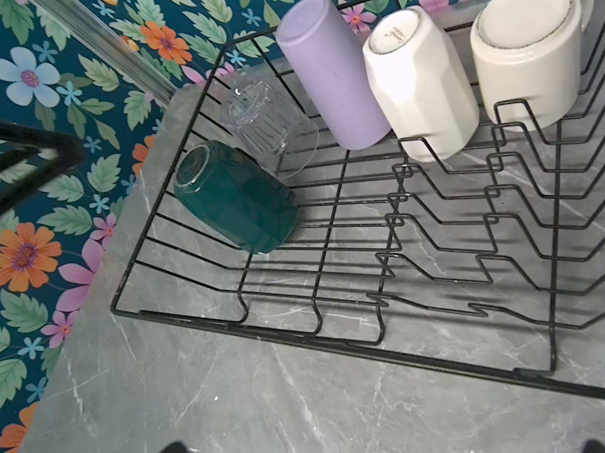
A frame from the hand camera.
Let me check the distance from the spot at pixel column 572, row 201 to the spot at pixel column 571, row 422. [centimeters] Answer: about 16.7 cm
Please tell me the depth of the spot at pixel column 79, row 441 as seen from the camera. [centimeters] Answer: about 56.4 cm
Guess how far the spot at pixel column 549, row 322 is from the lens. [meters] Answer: about 0.260 m
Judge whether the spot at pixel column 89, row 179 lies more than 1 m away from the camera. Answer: no
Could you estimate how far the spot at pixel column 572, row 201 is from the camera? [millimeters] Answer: about 297 mm
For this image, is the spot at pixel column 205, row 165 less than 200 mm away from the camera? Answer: no
